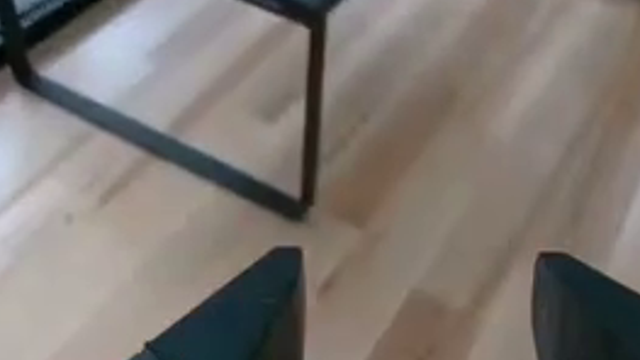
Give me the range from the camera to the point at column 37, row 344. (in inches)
16 in.
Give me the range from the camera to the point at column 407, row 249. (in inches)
18 in.
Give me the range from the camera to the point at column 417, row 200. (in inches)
19 in.
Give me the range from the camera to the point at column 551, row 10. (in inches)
25 in.
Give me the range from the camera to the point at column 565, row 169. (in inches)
20 in.
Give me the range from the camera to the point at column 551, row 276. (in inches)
4 in.
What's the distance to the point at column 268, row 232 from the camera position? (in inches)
18 in.
